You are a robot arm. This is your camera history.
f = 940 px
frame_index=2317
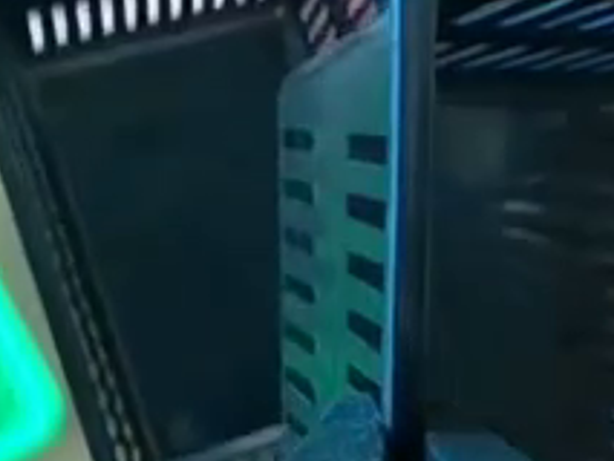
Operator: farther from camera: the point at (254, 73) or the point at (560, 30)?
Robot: Of the point at (254, 73) and the point at (560, 30), the one sitting further away is the point at (254, 73).
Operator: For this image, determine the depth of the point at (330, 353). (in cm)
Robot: Along the camera's viewing axis, the point at (330, 353) is 12.8 cm out.
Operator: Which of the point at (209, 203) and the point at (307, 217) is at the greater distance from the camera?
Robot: Comparing the point at (307, 217) and the point at (209, 203), the more distant object is the point at (209, 203).
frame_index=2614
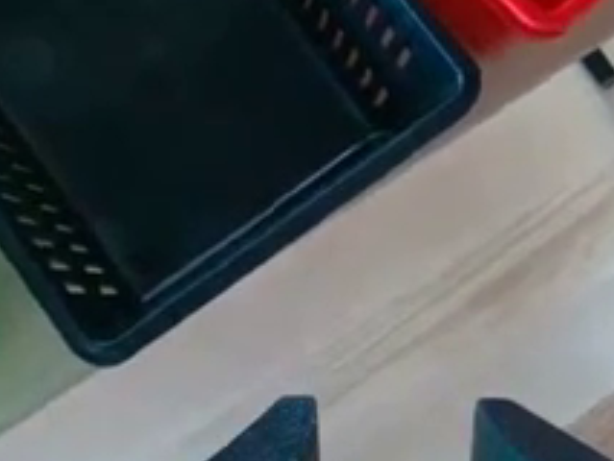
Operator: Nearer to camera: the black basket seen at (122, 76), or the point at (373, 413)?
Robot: Of the black basket seen at (122, 76) and the point at (373, 413), the lower depth value goes to the black basket seen at (122, 76).
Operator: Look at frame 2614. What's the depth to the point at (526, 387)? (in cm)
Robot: The point at (526, 387) lies at roughly 41.5 cm from the camera.
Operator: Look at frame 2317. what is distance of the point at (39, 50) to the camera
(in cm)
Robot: In camera coordinates, the point at (39, 50) has a depth of 27.7 cm.
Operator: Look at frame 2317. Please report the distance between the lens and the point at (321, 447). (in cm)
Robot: Relative to the camera, the point at (321, 447) sits at a depth of 8.8 cm.
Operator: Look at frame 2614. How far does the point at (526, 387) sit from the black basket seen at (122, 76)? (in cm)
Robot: The actual distance between the black basket seen at (122, 76) and the point at (526, 387) is close to 23.4 cm.
